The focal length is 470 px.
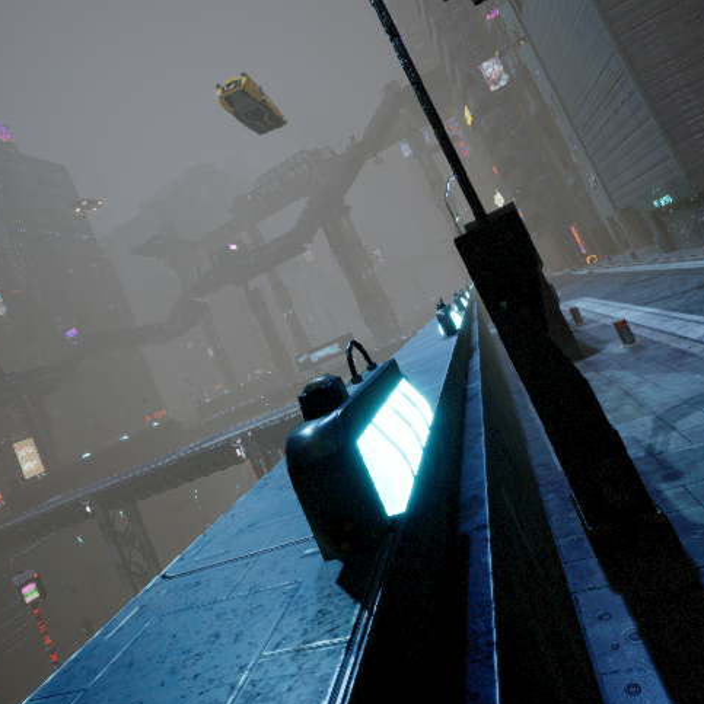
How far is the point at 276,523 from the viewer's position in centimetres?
210

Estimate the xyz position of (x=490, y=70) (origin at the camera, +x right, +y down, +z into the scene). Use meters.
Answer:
(11.48, -23.67, 38.54)

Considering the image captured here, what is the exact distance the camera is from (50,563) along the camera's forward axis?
40.7 metres

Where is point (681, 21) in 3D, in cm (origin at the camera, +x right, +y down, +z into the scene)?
(1208, -1229, 1755)

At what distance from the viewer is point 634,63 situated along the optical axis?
1808 cm

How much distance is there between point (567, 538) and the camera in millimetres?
4890

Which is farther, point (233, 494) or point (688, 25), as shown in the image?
point (233, 494)

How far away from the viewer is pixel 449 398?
12.0 ft

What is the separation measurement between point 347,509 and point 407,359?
5242 millimetres

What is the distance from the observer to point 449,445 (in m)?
2.90

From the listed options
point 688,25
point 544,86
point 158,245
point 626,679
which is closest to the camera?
point 626,679

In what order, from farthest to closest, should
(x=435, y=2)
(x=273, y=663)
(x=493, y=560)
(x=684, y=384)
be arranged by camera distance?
(x=435, y=2)
(x=684, y=384)
(x=493, y=560)
(x=273, y=663)

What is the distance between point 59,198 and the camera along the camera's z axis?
71.1 meters

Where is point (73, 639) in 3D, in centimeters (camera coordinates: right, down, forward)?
(-2430, 2478, 4048)

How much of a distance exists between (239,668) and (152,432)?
62931 millimetres

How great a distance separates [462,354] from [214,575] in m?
4.88

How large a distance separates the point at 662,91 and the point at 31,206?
256 ft

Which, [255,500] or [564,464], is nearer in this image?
[255,500]

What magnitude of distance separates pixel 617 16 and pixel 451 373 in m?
21.0

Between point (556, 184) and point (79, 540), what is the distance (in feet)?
183

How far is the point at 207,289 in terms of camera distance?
66.0 meters

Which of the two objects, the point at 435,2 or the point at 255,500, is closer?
the point at 255,500

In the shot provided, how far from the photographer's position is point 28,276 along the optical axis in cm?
5837
